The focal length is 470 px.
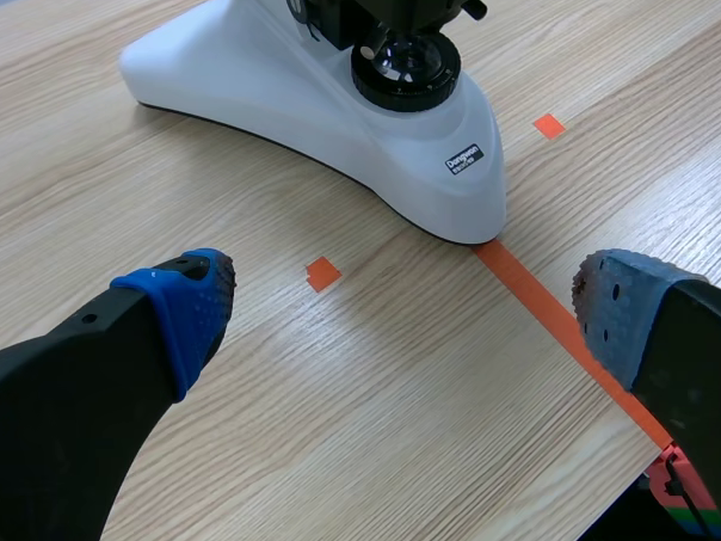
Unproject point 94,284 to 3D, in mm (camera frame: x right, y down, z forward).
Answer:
(-169, 9, 300)

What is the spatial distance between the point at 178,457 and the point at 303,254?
14.0cm

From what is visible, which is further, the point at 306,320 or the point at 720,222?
the point at 720,222

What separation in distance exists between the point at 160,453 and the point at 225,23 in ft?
0.900

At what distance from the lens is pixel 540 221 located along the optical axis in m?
0.321

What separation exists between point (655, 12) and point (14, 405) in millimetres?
537

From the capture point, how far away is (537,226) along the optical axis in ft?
1.046

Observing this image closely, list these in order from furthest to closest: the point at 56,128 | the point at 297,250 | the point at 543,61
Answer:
the point at 543,61 > the point at 56,128 > the point at 297,250

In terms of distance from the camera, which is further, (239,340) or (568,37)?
(568,37)

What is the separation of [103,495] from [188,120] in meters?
0.332

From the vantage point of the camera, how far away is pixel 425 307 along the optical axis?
29.3 cm

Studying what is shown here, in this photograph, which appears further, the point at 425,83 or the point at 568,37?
the point at 568,37

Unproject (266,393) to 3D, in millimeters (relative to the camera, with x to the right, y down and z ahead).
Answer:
(-54, 71, 270)

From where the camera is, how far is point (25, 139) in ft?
1.157

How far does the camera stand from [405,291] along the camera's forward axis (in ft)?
0.975

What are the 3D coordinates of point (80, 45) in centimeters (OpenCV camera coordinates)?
(-23.7, -19.0, 39.8)

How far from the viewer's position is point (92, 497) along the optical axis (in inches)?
3.02

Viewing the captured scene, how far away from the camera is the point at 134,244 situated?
1.027 feet

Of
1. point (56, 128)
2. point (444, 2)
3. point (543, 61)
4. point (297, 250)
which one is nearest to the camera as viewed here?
point (444, 2)

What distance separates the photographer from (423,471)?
0.251m

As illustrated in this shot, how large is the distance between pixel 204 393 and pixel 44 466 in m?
0.212

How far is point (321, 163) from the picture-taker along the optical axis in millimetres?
328

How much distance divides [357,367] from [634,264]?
20.0 centimetres
